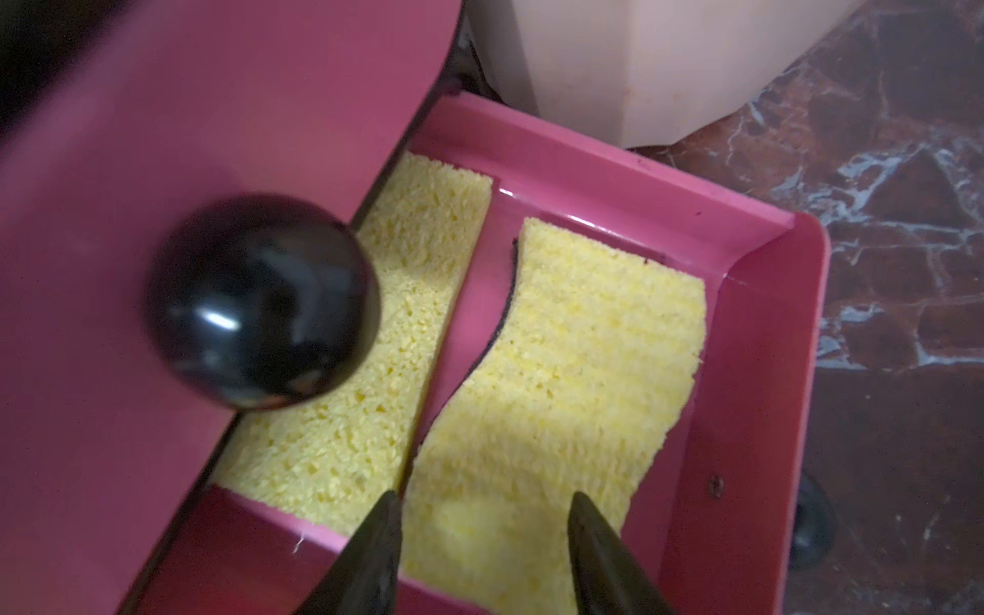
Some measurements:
* **TCP lateral offset to the yellow sponge at (561, 415):** Right by 24 millimeters.
* **fingertips to the yellow sponge at (561, 415) along approach axis:** 18 millimeters.
* **the round black knob at (261, 302) horizontal offset from tool tip:** Left by 28 millimeters.
* **distance camera to the round black knob at (261, 302):** 43 millimeters.
